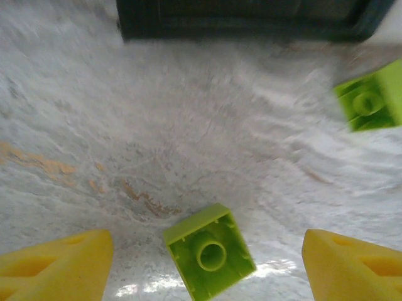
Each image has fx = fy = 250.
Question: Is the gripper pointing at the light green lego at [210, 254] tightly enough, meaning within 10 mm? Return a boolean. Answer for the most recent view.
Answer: False

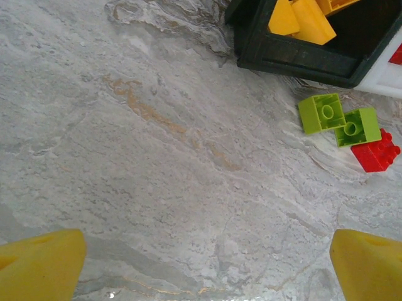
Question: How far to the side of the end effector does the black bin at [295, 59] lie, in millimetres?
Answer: 70 to the right

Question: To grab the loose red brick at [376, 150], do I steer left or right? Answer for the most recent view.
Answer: right

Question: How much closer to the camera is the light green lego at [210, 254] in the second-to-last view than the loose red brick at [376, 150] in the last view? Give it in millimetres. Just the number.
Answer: 116

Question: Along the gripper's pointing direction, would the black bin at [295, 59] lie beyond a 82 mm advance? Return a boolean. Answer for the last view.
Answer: True

